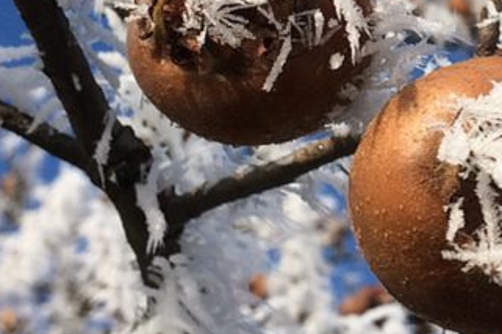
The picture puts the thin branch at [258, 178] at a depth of ten inches.
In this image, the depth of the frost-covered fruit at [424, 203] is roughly eight inches.
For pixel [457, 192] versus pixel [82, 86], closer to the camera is pixel [457, 192].
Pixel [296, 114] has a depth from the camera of nine inches.
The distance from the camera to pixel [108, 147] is ten inches.
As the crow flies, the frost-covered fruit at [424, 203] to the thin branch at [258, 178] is three inches.
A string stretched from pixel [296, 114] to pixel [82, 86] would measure two inches.
